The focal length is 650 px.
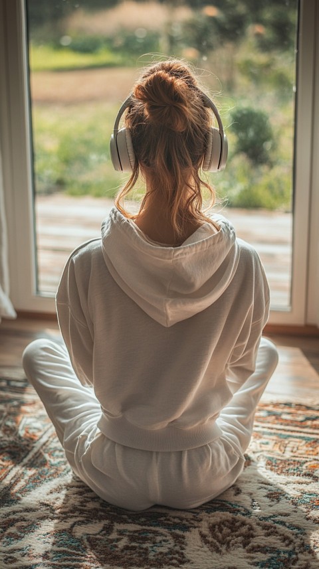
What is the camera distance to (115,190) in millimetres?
3871

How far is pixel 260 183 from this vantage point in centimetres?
306

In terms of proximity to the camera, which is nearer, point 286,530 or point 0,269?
point 286,530

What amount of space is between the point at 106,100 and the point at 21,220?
1.16m

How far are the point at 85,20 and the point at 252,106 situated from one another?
824 millimetres

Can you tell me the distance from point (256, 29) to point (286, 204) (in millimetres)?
832

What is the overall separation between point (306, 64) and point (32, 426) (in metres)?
1.60

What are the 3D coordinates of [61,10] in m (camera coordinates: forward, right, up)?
(2.72, -0.41, 1.14)

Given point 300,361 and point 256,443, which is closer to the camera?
point 256,443

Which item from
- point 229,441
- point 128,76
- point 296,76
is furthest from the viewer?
point 128,76

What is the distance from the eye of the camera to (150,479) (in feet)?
4.74

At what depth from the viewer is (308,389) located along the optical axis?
221cm

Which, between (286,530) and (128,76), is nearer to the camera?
(286,530)

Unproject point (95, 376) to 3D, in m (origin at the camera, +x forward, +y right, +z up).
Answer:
(1.45, -0.14, -0.21)

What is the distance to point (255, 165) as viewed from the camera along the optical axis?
300 cm

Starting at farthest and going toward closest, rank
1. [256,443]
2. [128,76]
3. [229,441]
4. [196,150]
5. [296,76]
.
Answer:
[128,76] > [296,76] > [256,443] > [229,441] > [196,150]

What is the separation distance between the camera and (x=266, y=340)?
5.74 feet

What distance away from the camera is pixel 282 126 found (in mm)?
2783

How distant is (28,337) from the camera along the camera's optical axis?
2.67 metres

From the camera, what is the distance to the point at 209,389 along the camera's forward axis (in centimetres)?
148

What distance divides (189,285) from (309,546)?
24.4 inches

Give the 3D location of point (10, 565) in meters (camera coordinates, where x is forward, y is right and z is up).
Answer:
(1.32, -0.30, -0.57)

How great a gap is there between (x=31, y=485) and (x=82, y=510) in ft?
0.60
